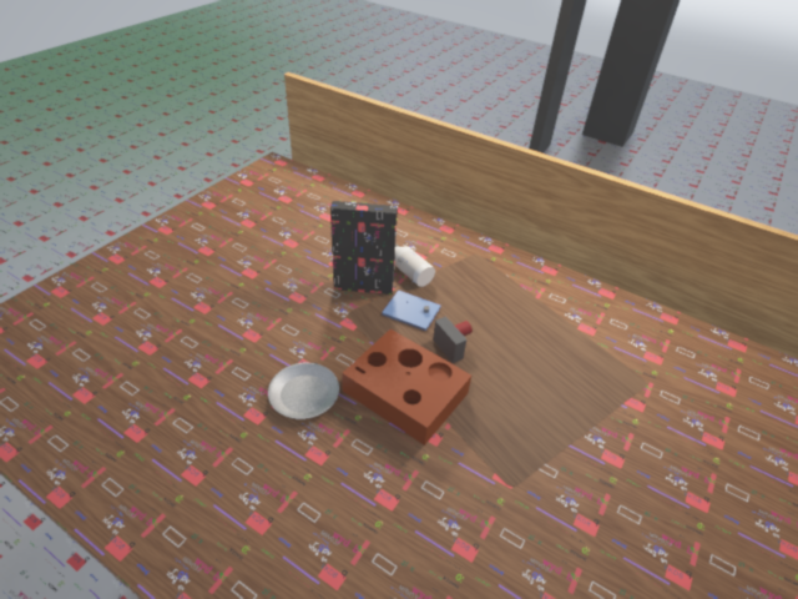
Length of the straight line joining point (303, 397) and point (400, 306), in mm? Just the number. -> 325
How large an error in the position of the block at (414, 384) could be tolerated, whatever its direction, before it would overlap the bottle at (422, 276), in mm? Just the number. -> 199
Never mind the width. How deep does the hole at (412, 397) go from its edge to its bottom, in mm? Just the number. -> 34
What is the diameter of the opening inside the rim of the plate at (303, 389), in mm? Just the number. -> 131
